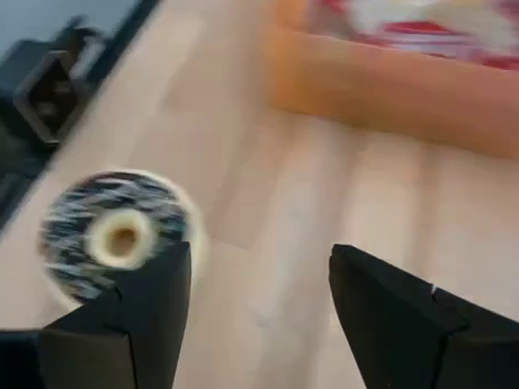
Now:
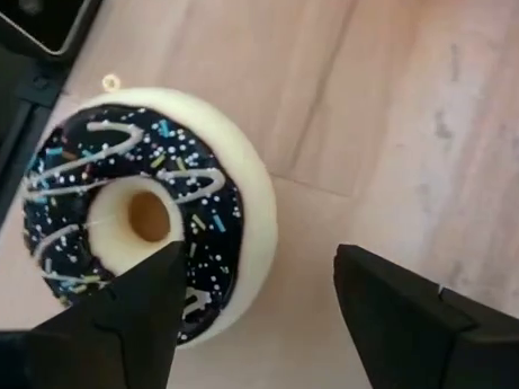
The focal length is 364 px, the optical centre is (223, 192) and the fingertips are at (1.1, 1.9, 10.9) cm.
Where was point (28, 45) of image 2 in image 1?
[30, 134]
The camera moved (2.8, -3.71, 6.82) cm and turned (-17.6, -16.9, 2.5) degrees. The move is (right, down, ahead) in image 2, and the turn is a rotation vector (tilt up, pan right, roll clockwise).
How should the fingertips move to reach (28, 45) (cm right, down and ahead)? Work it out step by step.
In image 1: (30, 134)
Lens distortion: small
Without the rotation = (30, 134) rotated by (17.6, 16.9, -2.5) degrees = (137, 29)
Parallax in x = 137 - 28 = 109 px
Pixels from centre = 137 - 223 = -86 px
Depth = (focal length * move right - pixels from centre * move ahead) / parallax = (364 * 2.8 - (-86) * 6.82) / 109 = (1019.2 - (-586.52)) / 109 = 1605.72 / 109 = 14.7 cm
Right of the camera = (x - centre x) * depth / focal length = (28 - 223) * 14.7 / 364 = -7.9 cm
Down from the camera = (y - centre y) * depth / focal length = (45 - 192) * 14.7 / 364 = -5.9 cm
From the fingertips = (right, down, depth) - fingertips = (-7.9, -5.9, 14.7) - (1.1, 1.9, 10.9) = (-9.0, -7.8, 3.8) cm
Between the fingers? no
